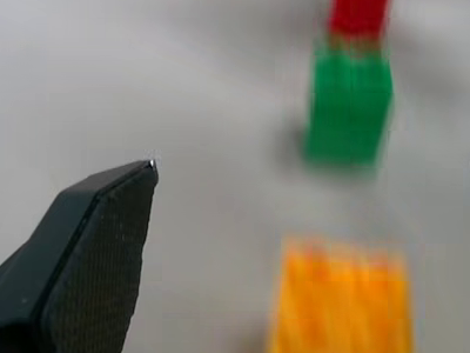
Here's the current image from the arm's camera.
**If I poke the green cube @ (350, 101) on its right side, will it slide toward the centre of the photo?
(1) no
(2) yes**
(2)

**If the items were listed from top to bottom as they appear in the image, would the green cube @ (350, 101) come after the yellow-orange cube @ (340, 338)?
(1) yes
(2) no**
(2)

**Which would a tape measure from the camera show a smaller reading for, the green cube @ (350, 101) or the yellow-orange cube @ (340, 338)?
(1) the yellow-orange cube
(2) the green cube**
(1)

